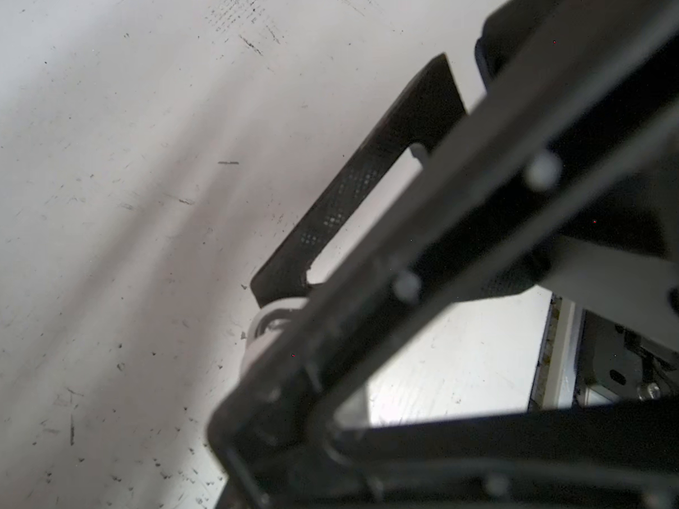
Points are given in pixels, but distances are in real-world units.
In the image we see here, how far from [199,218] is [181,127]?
60 millimetres

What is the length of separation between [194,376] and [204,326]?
0.078 feet

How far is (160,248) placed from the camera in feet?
0.648

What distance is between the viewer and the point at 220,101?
9.60 inches

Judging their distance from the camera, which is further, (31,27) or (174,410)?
(31,27)

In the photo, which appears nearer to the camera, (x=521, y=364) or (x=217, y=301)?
(x=217, y=301)

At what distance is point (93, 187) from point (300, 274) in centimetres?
16.0

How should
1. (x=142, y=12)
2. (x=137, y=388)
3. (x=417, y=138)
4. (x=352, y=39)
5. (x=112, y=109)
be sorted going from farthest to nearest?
(x=352, y=39) → (x=142, y=12) → (x=112, y=109) → (x=137, y=388) → (x=417, y=138)

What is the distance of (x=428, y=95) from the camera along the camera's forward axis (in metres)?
0.106

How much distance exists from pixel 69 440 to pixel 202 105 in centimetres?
19.0

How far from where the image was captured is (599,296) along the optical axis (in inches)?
3.76

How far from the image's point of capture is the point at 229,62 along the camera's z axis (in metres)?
0.258

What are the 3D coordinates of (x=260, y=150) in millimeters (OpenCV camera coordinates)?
(-52, -62, 239)

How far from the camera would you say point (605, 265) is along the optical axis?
88mm

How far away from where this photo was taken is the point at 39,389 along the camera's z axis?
0.157 m

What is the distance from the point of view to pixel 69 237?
18.5 cm

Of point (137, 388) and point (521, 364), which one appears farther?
point (521, 364)

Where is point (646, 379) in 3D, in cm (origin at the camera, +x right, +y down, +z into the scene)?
(18.3, 7.1, 25.0)

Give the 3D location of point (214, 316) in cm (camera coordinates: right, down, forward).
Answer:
(-6.7, 3.1, 19.3)

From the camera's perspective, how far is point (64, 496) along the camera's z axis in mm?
147

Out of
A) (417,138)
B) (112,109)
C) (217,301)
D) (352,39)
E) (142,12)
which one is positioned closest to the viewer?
(417,138)

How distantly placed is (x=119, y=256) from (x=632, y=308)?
205 millimetres

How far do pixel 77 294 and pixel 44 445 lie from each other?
66 millimetres
